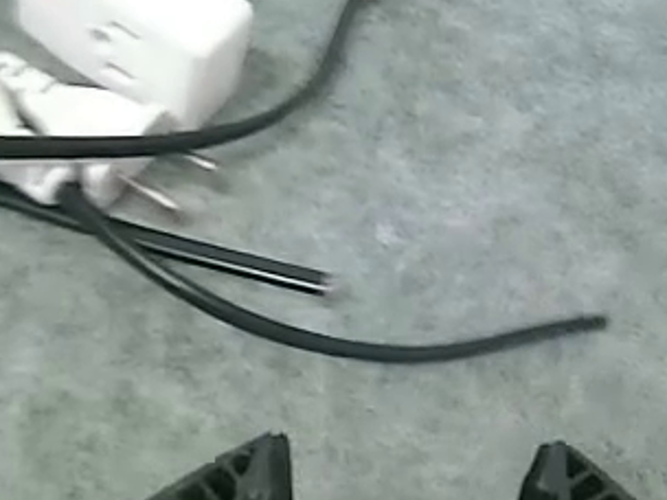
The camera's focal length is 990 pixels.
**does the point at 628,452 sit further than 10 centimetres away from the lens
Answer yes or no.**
yes

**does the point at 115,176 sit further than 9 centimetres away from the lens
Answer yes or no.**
yes

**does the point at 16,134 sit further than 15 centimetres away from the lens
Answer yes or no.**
yes

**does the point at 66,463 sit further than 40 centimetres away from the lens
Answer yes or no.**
no

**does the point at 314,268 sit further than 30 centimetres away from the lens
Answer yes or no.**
no

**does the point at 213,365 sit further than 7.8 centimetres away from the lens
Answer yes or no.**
yes

